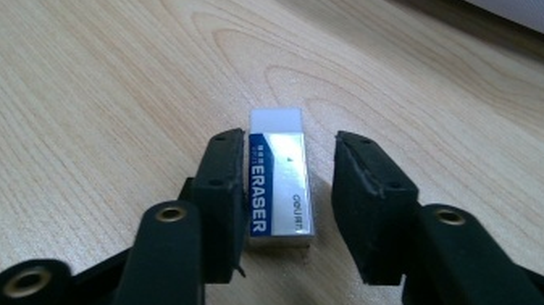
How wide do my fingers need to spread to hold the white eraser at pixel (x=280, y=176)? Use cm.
1.5 cm
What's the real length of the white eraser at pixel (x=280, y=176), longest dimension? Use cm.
3.8 cm
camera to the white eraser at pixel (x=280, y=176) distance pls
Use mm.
90 mm
